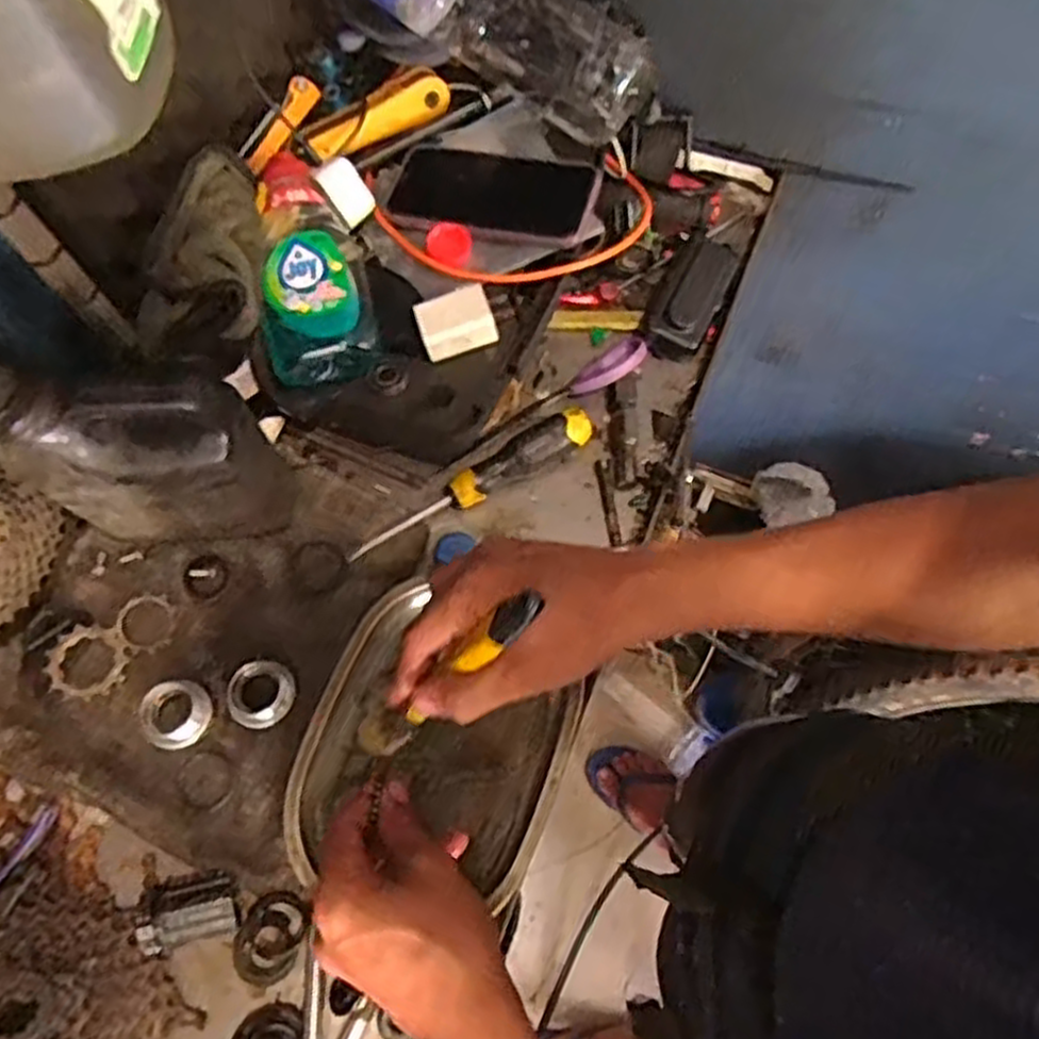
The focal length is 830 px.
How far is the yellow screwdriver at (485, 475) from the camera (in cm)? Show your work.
Opposite edges: (349, 556), (593, 424)
Physical size across the view: about 20.1 cm
Size in pixels = sqrt((593 - 349)^2 + (556 - 424)^2) = 277 px
Depth = focal length * physical size / size in pixels = 830 * 20.1 / 277 = 60.2 cm
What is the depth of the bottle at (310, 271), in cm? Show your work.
Opposite edges: (278, 156), (331, 386)
Physical size across the view: about 16.3 cm
Size in pixels = sqrt((331 - 278)^2 + (386 - 156)^2) = 236 px
Depth = focal length * physical size / size in pixels = 830 * 16.3 / 236 = 57.3 cm
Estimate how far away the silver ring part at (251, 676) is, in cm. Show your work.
Opposite edges: (261, 659), (261, 731)
Physical size across the view: about 4.7 cm
Size in pixels = 731 - 659 = 72 px
Depth = focal length * physical size / size in pixels = 830 * 4.7 / 72 = 54.2 cm
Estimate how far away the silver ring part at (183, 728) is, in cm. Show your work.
Opposite edges: (138, 715), (214, 715)
Physical size across the view: about 4.8 cm
Size in pixels = 214 - 138 = 76 px
Depth = focal length * physical size / size in pixels = 830 * 4.8 / 76 = 52.4 cm
